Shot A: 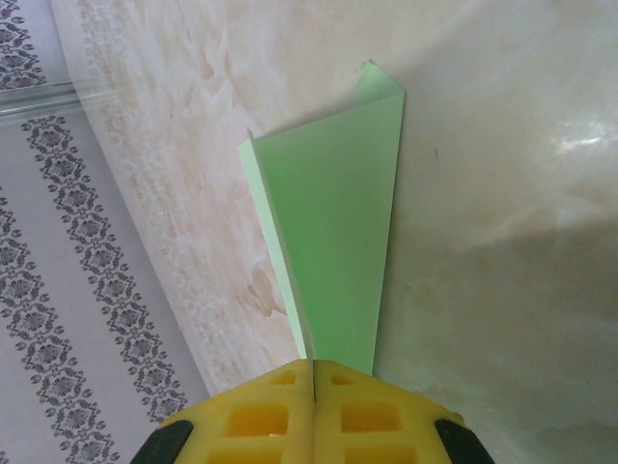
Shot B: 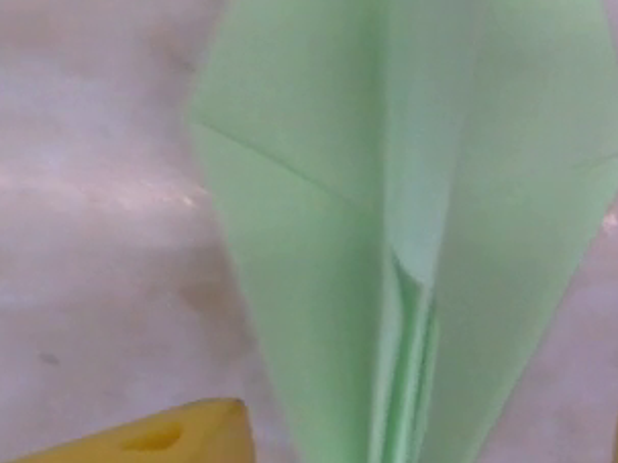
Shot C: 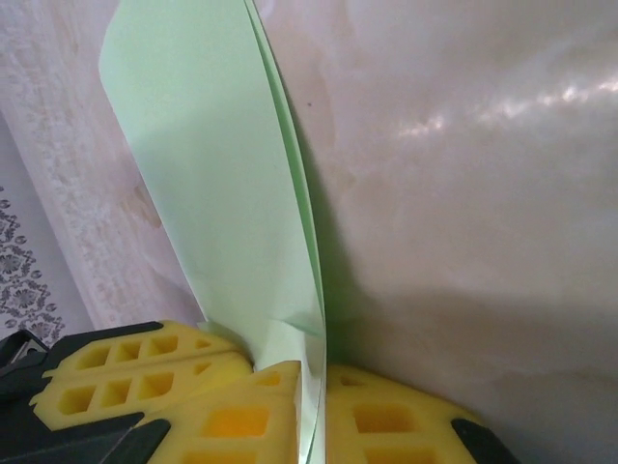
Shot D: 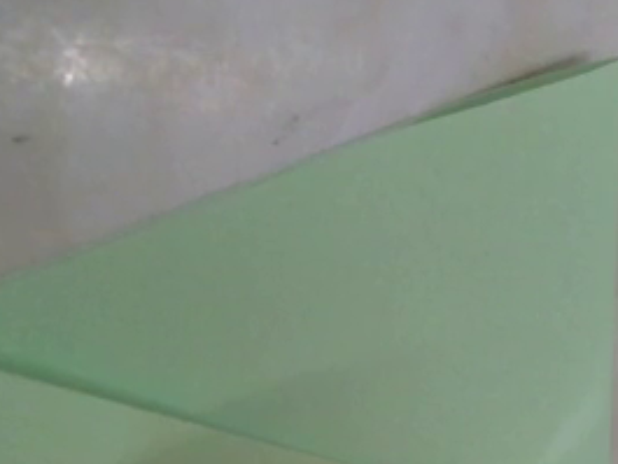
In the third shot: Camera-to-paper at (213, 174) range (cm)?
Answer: 10.9 centimeters.
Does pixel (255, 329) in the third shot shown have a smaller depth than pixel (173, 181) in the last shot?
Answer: Nope.
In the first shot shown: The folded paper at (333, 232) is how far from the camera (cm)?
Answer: 10.0 centimeters.
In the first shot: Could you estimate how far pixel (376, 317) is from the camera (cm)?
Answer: 11.1 centimeters.
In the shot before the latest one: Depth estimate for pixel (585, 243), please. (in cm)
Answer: 4.5 centimeters.
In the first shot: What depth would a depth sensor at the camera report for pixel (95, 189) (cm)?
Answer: 69.7 centimeters.
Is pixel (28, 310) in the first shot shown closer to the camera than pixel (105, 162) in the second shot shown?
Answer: Nope.
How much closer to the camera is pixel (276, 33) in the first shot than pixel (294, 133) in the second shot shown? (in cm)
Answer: 8.7 centimeters.
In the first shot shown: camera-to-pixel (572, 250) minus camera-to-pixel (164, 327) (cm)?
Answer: -64.4 centimeters.
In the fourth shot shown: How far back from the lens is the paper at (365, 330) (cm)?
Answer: 7.9 centimeters.
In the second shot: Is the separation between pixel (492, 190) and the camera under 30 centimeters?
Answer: Yep.
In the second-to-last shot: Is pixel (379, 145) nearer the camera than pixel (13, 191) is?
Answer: Yep.
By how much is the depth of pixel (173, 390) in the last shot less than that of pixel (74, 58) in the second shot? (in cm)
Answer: 12.1 centimeters.
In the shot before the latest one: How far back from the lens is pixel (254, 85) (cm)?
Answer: 8.1 centimeters.
